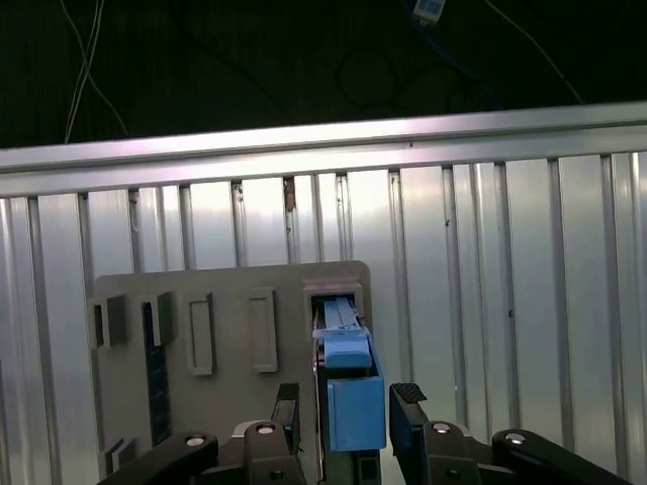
I'd like the distance from the camera to the disk near x=344, y=349.
[A] 7 centimeters
[B] 10 centimeters
[C] 14 centimeters
Answer: [C]
What's the camera's distance to pixel x=139, y=219?
[A] 31 centimeters
[B] 15 centimeters
Answer: [A]
What's the distance to the tray near x=233, y=304 from the camera position?
[A] 49 centimeters
[B] 30 centimeters
Answer: [B]
How far apart are pixel x=201, y=277 and the tray near x=233, y=304 in real space, point to point? Round it.
Answer: 3 centimeters.
Does pixel x=564, y=394 appear deeper in the image than pixel x=378, y=42?
[A] No
[B] Yes
Answer: [A]
Which sits further from the lens, pixel x=201, y=277 or pixel x=98, y=18?
[A] pixel x=201, y=277
[B] pixel x=98, y=18
Answer: [B]
Which one is more distant from the lens: pixel x=322, y=83 or pixel x=36, y=286?
[A] pixel x=36, y=286
[B] pixel x=322, y=83
Answer: [B]
How distant is the disk near x=344, y=349 from pixel x=139, y=219?
[A] 36 centimeters
[B] 23 centimeters
Answer: [B]
